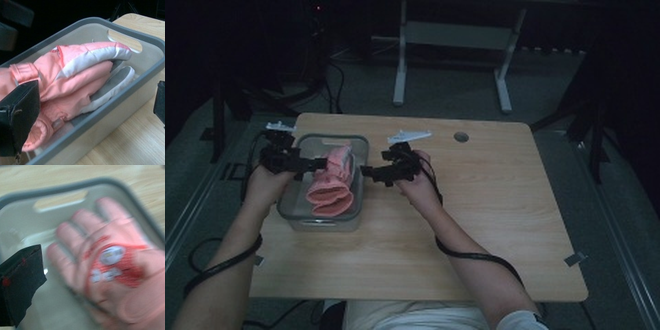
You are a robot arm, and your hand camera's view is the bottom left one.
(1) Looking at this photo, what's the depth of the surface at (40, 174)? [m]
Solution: 0.346
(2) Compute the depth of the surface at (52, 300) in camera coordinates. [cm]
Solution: 21.9
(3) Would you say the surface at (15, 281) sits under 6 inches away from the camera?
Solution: yep
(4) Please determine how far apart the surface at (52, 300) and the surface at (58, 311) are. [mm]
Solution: 18
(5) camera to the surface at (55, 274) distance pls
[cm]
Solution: 23.7
